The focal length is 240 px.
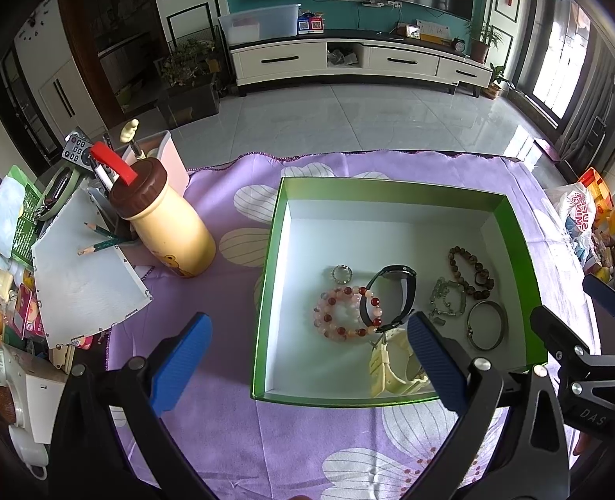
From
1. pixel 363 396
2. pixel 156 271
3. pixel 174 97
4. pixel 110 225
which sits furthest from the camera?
pixel 174 97

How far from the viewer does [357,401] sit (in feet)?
0.482

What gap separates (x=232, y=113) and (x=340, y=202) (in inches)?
53.95

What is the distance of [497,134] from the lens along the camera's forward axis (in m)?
1.142

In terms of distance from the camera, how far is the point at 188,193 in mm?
334

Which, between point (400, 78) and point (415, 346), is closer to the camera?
point (415, 346)

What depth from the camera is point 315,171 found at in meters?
0.338

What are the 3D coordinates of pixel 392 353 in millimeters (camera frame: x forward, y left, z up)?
(212, -84, -103)

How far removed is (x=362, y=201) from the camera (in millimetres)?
258

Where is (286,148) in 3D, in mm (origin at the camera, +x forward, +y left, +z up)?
(1048, 98, 471)

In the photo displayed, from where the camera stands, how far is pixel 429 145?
1037 mm

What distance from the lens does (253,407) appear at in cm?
19.6

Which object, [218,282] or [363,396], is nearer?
[363,396]

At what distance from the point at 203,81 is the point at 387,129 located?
3.745 feet

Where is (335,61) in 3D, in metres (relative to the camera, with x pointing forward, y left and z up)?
(1.234, -0.188, 1.259)

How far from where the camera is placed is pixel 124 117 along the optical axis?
1549mm

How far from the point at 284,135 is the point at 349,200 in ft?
3.289

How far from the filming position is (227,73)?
1.245m

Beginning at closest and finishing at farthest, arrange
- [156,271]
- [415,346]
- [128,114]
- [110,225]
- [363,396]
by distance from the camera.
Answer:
1. [415,346]
2. [363,396]
3. [110,225]
4. [156,271]
5. [128,114]

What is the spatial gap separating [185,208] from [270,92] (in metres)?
1.543

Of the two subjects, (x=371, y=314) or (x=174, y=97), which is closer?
(x=371, y=314)

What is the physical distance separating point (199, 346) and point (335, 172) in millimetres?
300

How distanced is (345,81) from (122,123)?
6.656 ft
